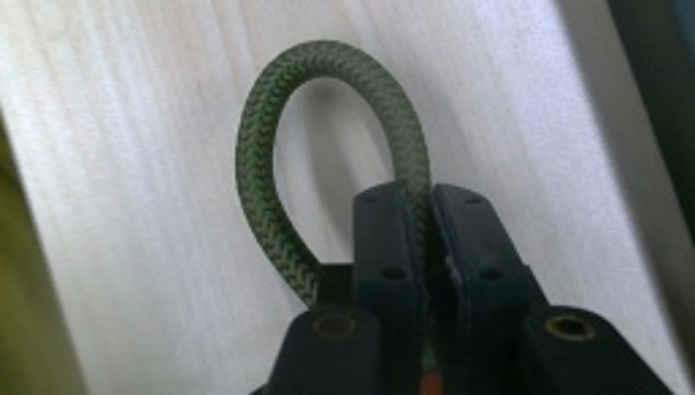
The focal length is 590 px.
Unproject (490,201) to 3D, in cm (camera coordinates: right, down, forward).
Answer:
(2.9, 0.1, 11.8)

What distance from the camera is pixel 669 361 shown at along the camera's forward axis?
11.2 cm

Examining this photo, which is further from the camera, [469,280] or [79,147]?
[79,147]

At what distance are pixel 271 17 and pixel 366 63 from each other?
1.74 inches

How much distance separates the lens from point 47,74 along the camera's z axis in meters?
0.134

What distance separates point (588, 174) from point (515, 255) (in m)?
0.045

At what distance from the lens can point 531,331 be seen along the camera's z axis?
0.069 meters

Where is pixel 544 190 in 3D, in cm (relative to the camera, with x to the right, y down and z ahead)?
(4.0, -0.1, 11.6)

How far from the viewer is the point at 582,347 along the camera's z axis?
0.066 meters

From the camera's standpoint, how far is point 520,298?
7.5cm

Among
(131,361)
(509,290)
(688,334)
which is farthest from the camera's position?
(131,361)

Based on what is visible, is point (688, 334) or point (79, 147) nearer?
point (688, 334)

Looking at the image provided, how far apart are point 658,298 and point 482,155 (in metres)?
0.044

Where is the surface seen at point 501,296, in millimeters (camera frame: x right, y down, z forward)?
(20, 13, 75)

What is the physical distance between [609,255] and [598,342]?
53 millimetres

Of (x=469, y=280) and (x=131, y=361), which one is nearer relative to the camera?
(x=469, y=280)

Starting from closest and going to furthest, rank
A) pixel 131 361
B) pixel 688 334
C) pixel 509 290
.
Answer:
pixel 509 290 < pixel 688 334 < pixel 131 361

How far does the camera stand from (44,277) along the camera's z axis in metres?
0.190

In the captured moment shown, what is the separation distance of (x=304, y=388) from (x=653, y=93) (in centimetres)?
9.1

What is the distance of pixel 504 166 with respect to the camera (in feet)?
0.386

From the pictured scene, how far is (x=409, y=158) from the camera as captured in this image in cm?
9.3

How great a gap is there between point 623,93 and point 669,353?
5.1 centimetres

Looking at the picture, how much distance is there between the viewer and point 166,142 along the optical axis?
13.0cm
